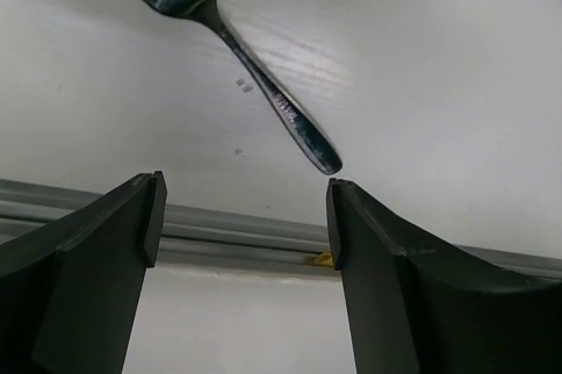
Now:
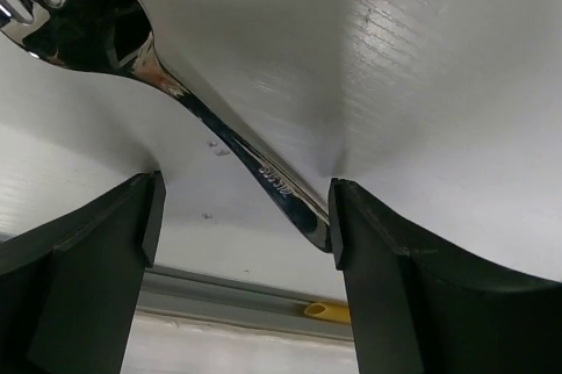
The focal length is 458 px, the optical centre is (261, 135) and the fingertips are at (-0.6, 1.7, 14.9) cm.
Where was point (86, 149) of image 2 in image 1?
[159, 94]
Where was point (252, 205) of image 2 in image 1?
[270, 135]
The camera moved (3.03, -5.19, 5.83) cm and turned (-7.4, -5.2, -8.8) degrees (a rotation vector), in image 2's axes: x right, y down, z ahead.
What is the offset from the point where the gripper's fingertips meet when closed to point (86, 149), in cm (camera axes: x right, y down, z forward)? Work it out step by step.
Same point in image 1: (159, 94)
Lens distortion: small
With the camera's turn undone = (159, 94) rotated by (7.4, 5.2, 8.8) degrees = (212, 22)
Parallax in y = 22 - 149 = -127 px
Pixels from centre = 22 - 135 = -113 px
Depth = (focal length * move down - pixels from centre * move ahead) / parallax = (458 * (-5.19) - (-113) * 5.83) / (-127) = (-2377.02 - (-658.79)) / (-127) = -1718.23 / (-127) = 13.5 cm
Right of the camera = (x - centre x) * depth / focal length = (86 - 261) * 13.5 / 458 = -5.2 cm
Down from the camera = (y - centre y) * depth / focal length = (149 - 135) * 13.5 / 458 = 0.4 cm
Offset = (right, down, depth) - fingertips = (-5.2, 0.4, 13.5) - (-0.6, 1.7, 14.9) = (-4.6, -1.3, -1.4) cm
Between the fingers? no
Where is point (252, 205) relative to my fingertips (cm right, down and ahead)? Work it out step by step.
Same point in image 1: (270, 135)
Lens distortion: small
With the camera's turn undone = (270, 135) rotated by (7.4, 5.2, 8.8) degrees = (316, 80)
Parallax in y = 80 - 205 = -125 px
Pixels from centre = 80 - 135 = -55 px
Depth = (focal length * move down - pixels from centre * move ahead) / parallax = (458 * (-5.19) - (-55) * 5.83) / (-125) = (-2377.02 - (-320.65)) / (-125) = -2056.37 / (-125) = 16.5 cm
Right of the camera = (x - centre x) * depth / focal length = (252 - 261) * 16.5 / 458 = -0.3 cm
Down from the camera = (y - centre y) * depth / focal length = (205 - 135) * 16.5 / 458 = 2.5 cm
Offset = (right, down, depth) - fingertips = (-0.3, 2.5, 16.5) - (-0.6, 1.7, 14.9) = (0.3, 0.8, 1.6) cm
Between the fingers? maybe
